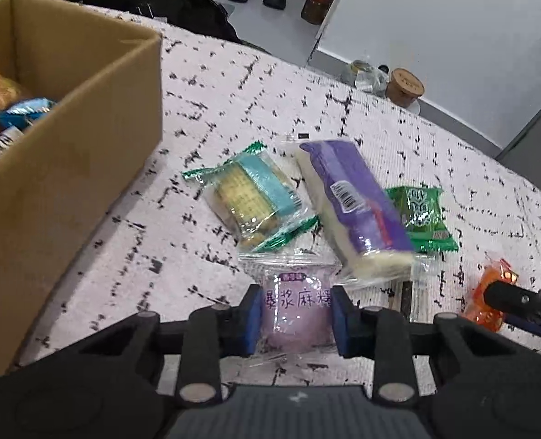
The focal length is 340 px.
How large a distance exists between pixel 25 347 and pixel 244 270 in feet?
0.445

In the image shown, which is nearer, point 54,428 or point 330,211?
point 54,428

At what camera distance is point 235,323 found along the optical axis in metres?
0.105

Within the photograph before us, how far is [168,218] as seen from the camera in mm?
204

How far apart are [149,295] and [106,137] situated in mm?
86

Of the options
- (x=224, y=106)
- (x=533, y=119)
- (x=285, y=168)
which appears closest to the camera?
(x=285, y=168)

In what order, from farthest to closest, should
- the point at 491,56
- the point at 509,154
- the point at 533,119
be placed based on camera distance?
1. the point at 509,154
2. the point at 533,119
3. the point at 491,56

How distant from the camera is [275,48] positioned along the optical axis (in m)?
1.218

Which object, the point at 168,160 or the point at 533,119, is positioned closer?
the point at 168,160

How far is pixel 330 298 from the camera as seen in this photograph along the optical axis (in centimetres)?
13.7

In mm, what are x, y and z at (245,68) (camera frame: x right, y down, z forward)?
(-26, -143, 300)

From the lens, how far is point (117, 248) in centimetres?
18.3

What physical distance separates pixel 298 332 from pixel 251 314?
0.098ft

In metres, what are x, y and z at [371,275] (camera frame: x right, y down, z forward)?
(0.058, 0.033, 0.189)

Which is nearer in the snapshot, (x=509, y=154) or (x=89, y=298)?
(x=89, y=298)

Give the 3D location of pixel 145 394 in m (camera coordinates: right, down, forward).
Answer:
(-0.025, 0.035, 0.058)

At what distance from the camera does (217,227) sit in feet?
0.693

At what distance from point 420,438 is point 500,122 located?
1499 mm

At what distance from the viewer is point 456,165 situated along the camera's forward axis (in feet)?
0.987

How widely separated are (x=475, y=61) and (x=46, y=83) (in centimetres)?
131.1

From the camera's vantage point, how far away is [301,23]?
1.421 m

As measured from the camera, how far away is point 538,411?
4.1 centimetres

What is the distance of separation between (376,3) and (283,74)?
3.173 ft
